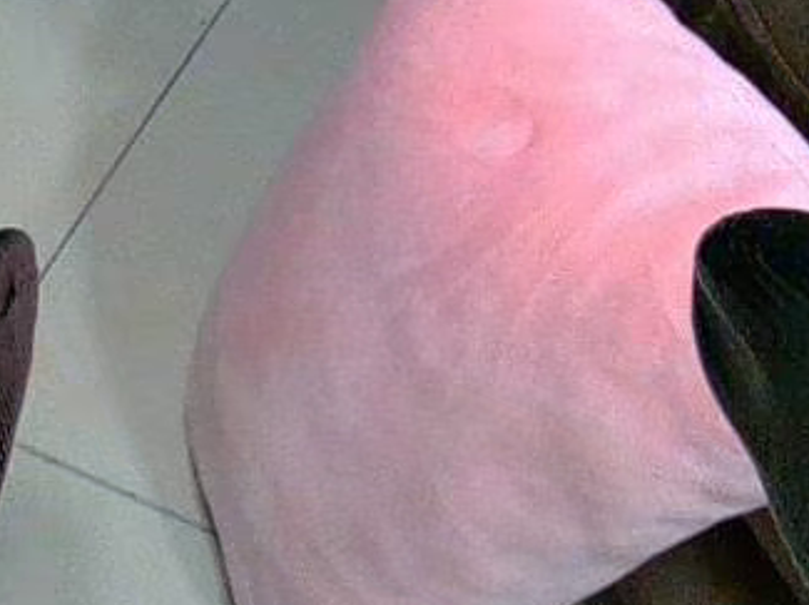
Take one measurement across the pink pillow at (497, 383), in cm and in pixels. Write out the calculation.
True size ≈ 19.9 cm
Edges: (294, 154), (651, 556)
Apparent size = sqrt((651 - 294)^2 + (556 - 154)^2) = 538 px
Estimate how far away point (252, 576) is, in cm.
45.2
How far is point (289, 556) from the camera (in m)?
0.413
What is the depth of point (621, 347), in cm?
28.5
